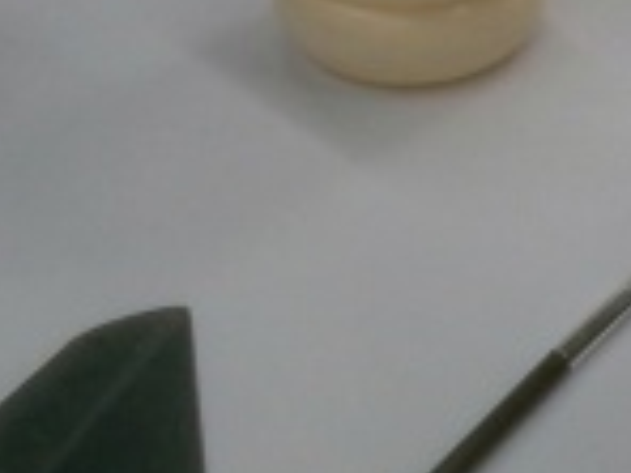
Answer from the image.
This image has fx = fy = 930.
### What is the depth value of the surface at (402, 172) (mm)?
315 millimetres.

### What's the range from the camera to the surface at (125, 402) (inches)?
Depth: 3.3 inches.

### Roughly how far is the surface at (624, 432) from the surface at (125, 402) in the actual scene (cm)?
Around 17.9 centimetres, point to point.

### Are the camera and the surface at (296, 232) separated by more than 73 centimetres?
no

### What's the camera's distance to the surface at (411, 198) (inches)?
It's 12.0 inches away.

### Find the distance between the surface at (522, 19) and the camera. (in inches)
It's 13.3 inches away.

